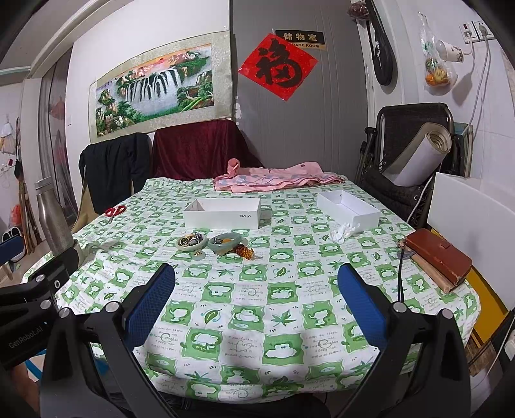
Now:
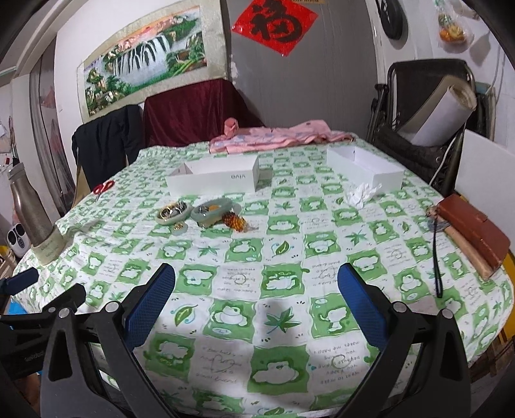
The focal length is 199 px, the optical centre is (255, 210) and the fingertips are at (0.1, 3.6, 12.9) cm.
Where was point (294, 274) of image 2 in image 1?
[290, 288]
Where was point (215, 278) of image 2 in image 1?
[233, 291]
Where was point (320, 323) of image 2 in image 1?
[309, 320]
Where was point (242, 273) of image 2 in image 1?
[253, 288]
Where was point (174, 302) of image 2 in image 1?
[202, 307]
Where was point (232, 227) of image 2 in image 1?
[242, 256]
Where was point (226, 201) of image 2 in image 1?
[236, 235]
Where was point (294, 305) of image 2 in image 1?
[291, 309]
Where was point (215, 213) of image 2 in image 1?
[228, 245]
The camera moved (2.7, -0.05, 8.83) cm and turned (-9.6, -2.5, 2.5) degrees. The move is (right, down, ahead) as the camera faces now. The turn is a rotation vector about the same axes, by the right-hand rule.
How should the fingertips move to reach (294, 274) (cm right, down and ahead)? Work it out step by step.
In image 1: (290, 288)
Lens distortion: too large to triangulate
Estimated depth ≈ 19.7 cm
Right of the camera ≈ 4.0 cm
Down from the camera ≈ 6.6 cm
Offset = (right, down, depth) − fingertips = (4.0, 6.6, 19.7) − (0.1, 3.6, 12.9) = (3.9, 3.0, 6.8) cm
Between the fingers? no
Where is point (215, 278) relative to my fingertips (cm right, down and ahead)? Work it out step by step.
In image 1: (233, 291)
Lens distortion: small
With the camera's turn undone = (233, 291) rotated by (9.6, 2.5, -2.5) degrees = (245, 255)
Parallax in x = 245 − 215 = 30 px
Pixels from centre = 245 − 255 = -10 px
Depth = (focal length × move right − pixels from centre × move ahead) ÷ parallax = (199 × 2.7 − (-10) × 8.83) ÷ 30 = (537.3 − (-88.3)) ÷ 30 = 625.6 ÷ 30 = 20.9 cm
Right of the camera ≈ -4.4 cm
Down from the camera ≈ 7.6 cm
Offset = (right, down, depth) − fingertips = (-4.4, 7.6, 20.9) − (0.1, 3.6, 12.9) = (-4.5, 4.0, 8.0) cm
Between the fingers? no
